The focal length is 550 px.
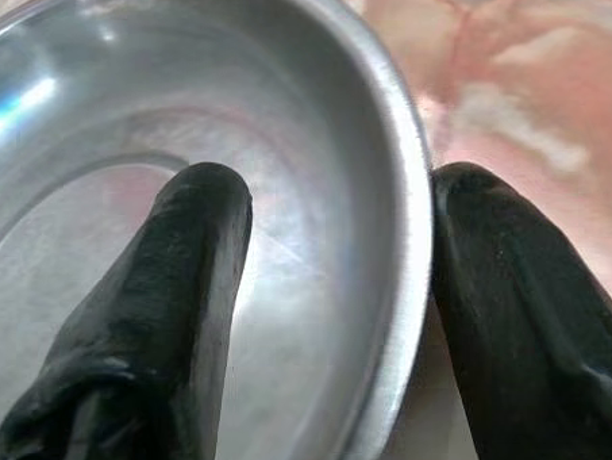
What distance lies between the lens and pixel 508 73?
0.13 m

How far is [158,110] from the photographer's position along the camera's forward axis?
0.553 feet

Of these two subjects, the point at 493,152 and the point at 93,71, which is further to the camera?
the point at 93,71

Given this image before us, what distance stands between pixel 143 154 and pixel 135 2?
4.4 centimetres

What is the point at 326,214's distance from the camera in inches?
4.98

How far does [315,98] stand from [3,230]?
0.353 ft

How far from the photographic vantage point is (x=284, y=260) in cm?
12.6

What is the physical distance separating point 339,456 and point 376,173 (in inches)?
2.28

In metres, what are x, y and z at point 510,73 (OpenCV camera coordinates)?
(0.049, -0.037, 0.131)

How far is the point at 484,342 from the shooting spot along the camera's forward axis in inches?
2.67

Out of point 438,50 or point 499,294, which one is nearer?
point 499,294

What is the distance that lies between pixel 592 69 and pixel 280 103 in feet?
0.24

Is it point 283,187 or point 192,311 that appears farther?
point 283,187

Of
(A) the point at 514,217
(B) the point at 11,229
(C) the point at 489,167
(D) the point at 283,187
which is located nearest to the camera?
(A) the point at 514,217

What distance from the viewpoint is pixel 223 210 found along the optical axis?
0.270 ft

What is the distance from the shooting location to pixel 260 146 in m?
0.14

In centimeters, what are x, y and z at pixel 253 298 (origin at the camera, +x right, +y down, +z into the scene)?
(-1.2, 1.5, 12.2)

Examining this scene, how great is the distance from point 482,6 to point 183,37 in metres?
0.08

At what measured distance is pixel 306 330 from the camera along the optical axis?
0.373ft

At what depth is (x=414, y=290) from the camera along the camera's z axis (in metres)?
0.08

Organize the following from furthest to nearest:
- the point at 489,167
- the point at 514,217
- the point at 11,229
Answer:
the point at 11,229
the point at 489,167
the point at 514,217

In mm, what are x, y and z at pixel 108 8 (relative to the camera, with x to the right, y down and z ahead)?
(-59, -66, 167)

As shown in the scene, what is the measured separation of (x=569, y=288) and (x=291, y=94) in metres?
0.09
